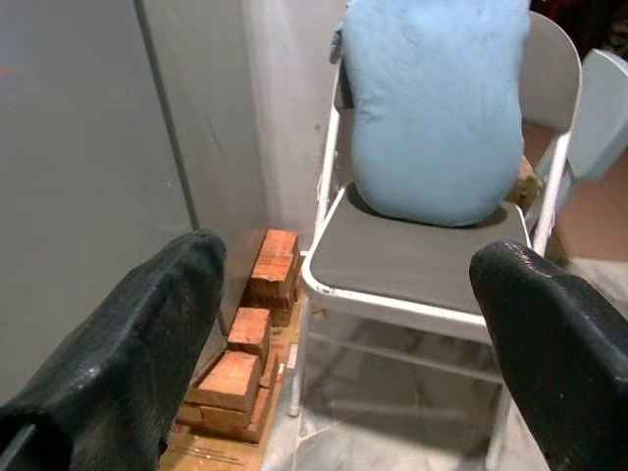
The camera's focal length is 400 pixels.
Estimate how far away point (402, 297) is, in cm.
60.8
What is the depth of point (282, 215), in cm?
112.6
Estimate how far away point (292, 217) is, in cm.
112.6
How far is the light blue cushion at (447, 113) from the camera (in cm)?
69.1
